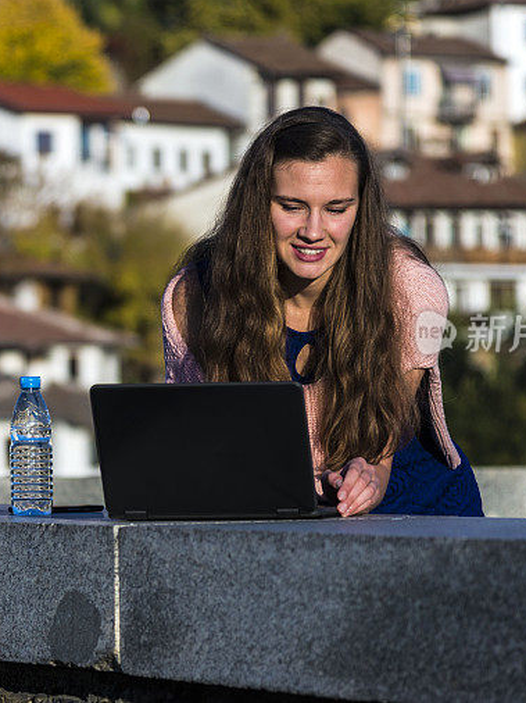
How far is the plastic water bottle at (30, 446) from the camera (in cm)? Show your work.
Endpoints: (29, 375), (31, 516)
Real size ~ 32.7 cm
Size in the image = sqrt((31 - 29)**2 + (516 - 375)**2) = 141 px
Focal length ~ 2050 px
Depth = focal length * real size / size in the image = 2050 * 32.7 / 141 = 475.4 cm
